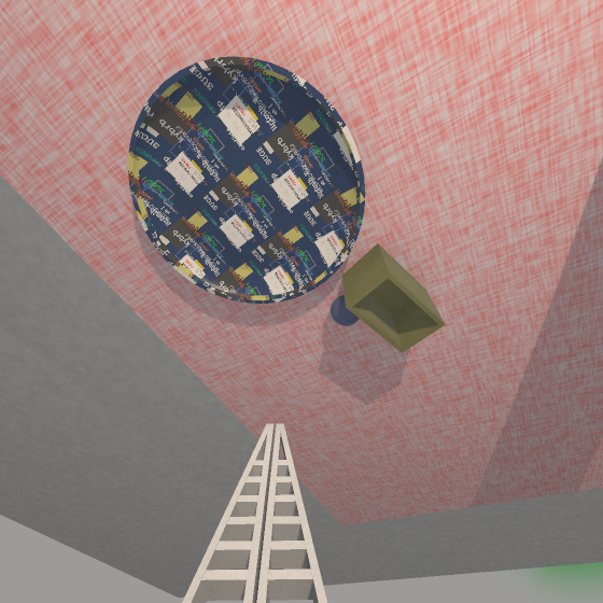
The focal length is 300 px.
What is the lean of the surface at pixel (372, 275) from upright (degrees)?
Around 0 degrees
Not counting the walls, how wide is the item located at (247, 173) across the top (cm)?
Around 23.2 cm
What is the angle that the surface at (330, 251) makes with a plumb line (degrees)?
Around 60 degrees
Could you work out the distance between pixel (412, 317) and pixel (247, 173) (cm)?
Around 24.9 cm
